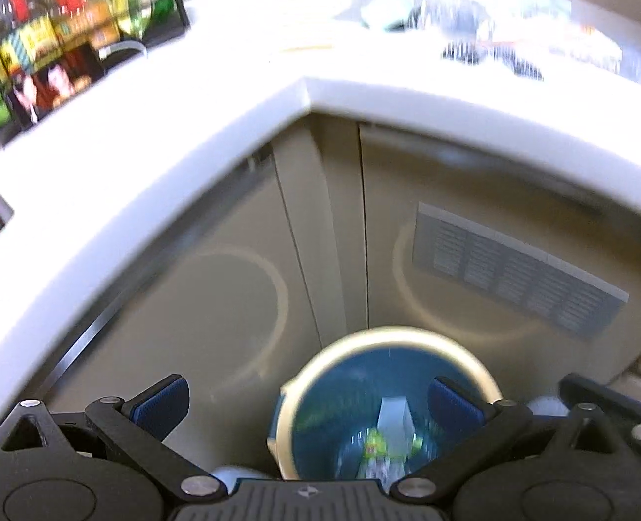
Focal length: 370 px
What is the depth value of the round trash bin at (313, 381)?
It's about 19 in away.
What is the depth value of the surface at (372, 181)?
It's about 14 in away.
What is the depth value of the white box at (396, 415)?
It's about 23 in away.
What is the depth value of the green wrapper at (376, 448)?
It's about 22 in away.
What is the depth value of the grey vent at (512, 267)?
It's about 13 in away.
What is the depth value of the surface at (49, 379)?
It's about 7 in away.
